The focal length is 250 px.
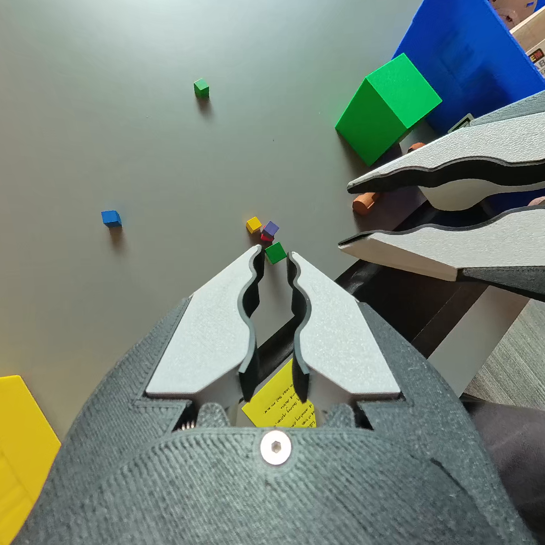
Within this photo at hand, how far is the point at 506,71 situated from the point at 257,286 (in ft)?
1.059

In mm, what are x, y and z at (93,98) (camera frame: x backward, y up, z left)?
(-232, 154, 158)

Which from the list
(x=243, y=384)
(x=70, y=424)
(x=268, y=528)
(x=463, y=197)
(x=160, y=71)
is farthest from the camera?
(x=160, y=71)

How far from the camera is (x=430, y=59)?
275 millimetres

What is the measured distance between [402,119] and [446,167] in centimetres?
13.4

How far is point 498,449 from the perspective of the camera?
219mm

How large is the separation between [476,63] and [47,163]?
405mm

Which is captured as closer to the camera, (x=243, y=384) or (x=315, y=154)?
(x=243, y=384)

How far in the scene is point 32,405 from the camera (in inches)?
6.82

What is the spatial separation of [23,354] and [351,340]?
233 mm

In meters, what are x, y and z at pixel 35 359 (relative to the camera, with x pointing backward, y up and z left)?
(-0.185, -0.064, 0.170)

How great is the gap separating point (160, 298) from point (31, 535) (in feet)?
0.583

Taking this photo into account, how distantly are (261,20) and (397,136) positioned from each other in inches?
8.26

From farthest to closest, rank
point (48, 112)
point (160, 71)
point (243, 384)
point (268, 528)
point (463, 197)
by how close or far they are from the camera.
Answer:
point (160, 71), point (48, 112), point (463, 197), point (243, 384), point (268, 528)

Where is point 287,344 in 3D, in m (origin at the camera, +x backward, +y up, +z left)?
(-0.227, -0.067, -0.016)

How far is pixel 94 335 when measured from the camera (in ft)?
0.643

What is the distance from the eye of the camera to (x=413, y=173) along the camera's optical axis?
0.450 ft

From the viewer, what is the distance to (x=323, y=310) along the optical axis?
0.296ft

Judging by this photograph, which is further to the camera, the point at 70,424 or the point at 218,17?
the point at 218,17

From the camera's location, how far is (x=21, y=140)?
0.212 meters

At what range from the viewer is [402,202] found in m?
0.285

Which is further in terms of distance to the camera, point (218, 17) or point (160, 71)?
point (218, 17)

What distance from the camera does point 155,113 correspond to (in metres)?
0.242
